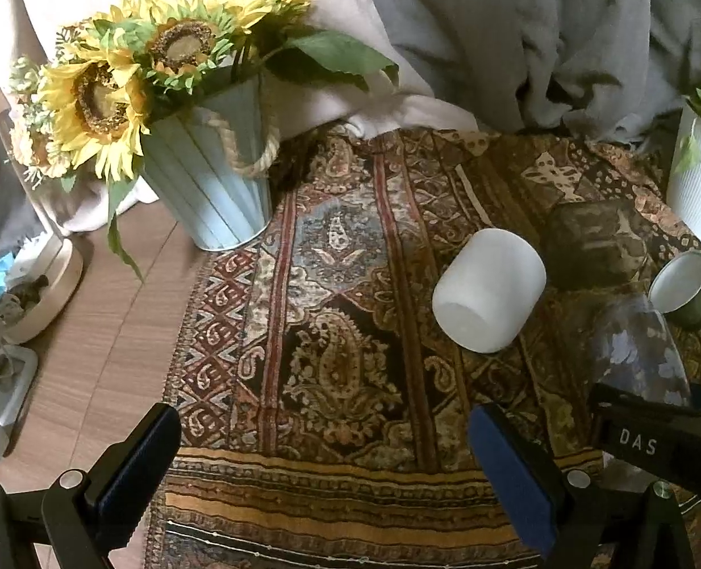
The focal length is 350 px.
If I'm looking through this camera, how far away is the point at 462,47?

321 mm.

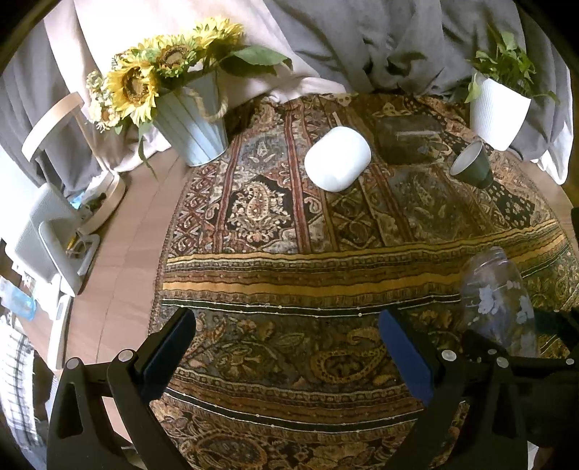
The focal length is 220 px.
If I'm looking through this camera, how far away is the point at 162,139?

469 mm.

